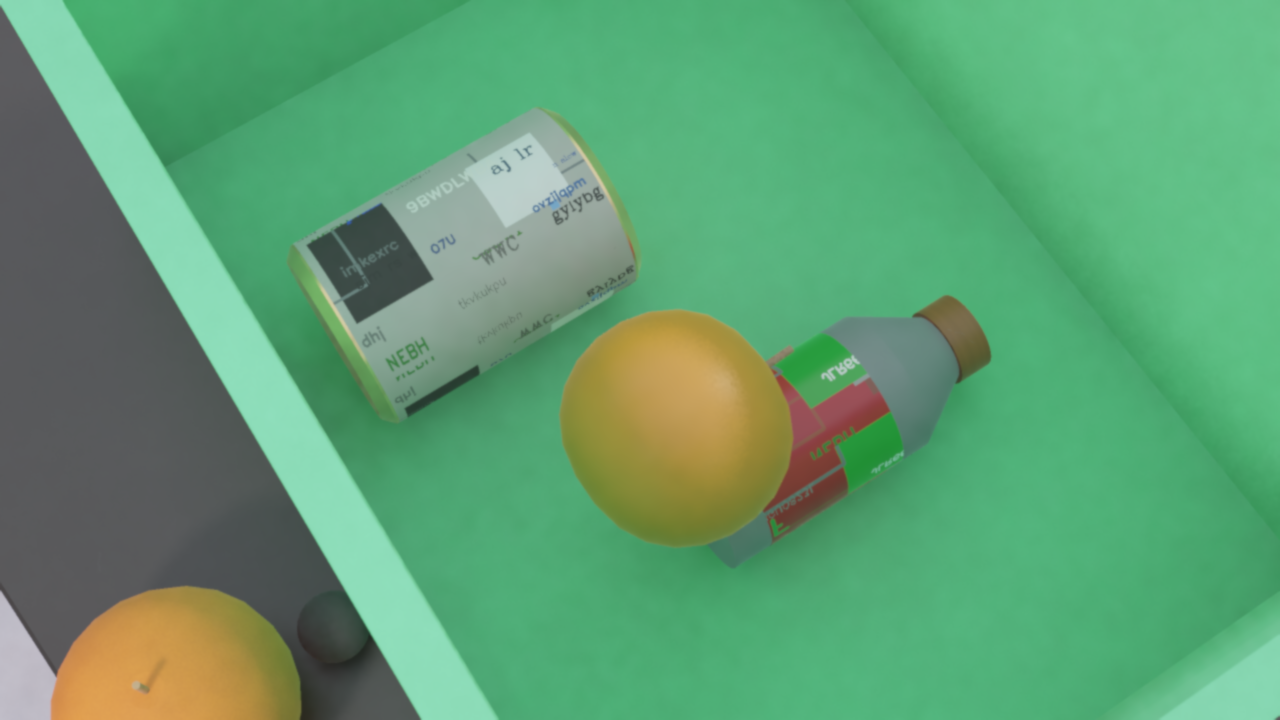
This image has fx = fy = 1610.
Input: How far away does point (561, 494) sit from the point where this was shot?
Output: 59.4 centimeters.
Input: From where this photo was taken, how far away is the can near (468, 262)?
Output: 54.9 centimeters.
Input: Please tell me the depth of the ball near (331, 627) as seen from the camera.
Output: 55.5 centimeters.
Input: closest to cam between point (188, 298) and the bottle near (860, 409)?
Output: Point (188, 298).
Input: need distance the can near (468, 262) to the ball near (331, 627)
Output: 13.5 centimeters.
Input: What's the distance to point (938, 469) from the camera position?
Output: 59.7 centimeters.
